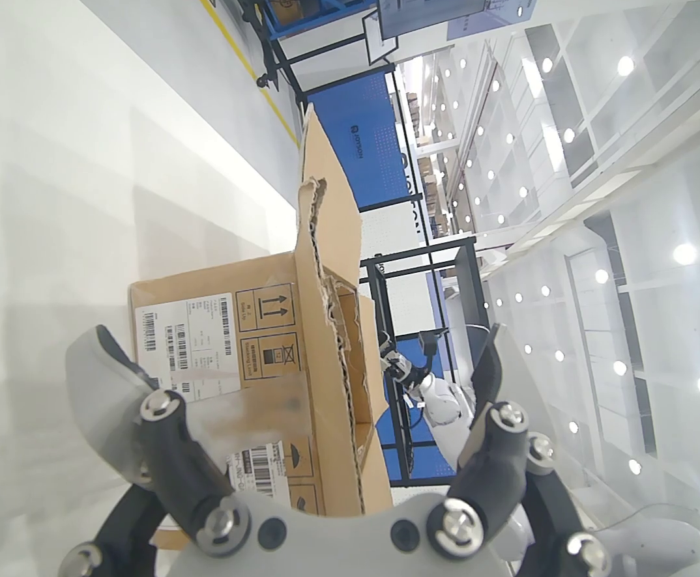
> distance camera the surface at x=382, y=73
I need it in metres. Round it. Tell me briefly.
Relative to the camera, the surface at x=382, y=73 sits at a depth of 3.48m.
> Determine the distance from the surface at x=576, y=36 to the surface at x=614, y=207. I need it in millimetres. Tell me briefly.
From the surface at x=576, y=36 to the surface at x=614, y=207 it is 2154mm.
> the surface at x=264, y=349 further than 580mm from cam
nope
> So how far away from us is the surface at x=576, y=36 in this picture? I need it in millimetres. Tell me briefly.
The range from the camera to the surface at x=576, y=36 is 3741mm.
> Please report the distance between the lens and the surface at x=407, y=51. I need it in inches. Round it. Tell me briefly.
The estimated depth of the surface at x=407, y=51 from the camera is 124in.
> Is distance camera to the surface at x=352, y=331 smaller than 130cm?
yep
